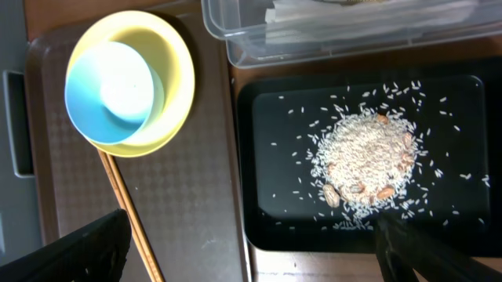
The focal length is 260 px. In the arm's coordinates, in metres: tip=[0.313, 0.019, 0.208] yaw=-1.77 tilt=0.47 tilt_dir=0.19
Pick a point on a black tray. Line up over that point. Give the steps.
Black tray: pixel (466, 81)
Spot straight below the gripper: (283, 169)
Offset right in the image ≈ 0.191 m
Offset up in the image ≈ 0.098 m
Image right, in the arm's axes = (cos(yaw), sin(yaw)) = (cos(-1.77), sin(-1.77)) = (-0.198, -0.980)
Image up, in the arm's axes = (-sin(yaw), cos(yaw)) = (0.980, -0.198)
Move = offset right × image right + offset up × image up = 0.191 × (-0.198, -0.980) + 0.098 × (0.980, -0.198) = (0.058, -0.207) m
Goal = tip + move = (0.313, 0.019) + (0.058, -0.207) = (0.371, -0.188) m
Distance to move = √(0.058² + (-0.207)²) = 0.215 m
Lined up before the move (within 0.02 m)? 0.215 ≥ 0.02, so no
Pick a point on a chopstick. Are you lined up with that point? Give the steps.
Chopstick: pixel (122, 196)
Spot straight below the gripper: (283, 169)
Offset right in the image ≈ -0.220 m
Offset up in the image ≈ -0.043 m
Image right, in the arm's axes = (cos(yaw), sin(yaw)) = (cos(-1.77), sin(-1.77)) = (-0.198, -0.980)
Image up, in the arm's axes = (-sin(yaw), cos(yaw)) = (0.980, -0.198)
Move = offset right × image right + offset up × image up = -0.220 × (-0.198, -0.980) + (-0.043) × (0.980, -0.198) = (0.001, 0.224) m
Goal = tip + move = (0.313, 0.019) + (0.001, 0.224) = (0.314, 0.243) m
Distance to move = √(0.001² + 0.224²) = 0.224 m
Lined up (within 0.02 m)? 0.224 ≥ 0.02, so no
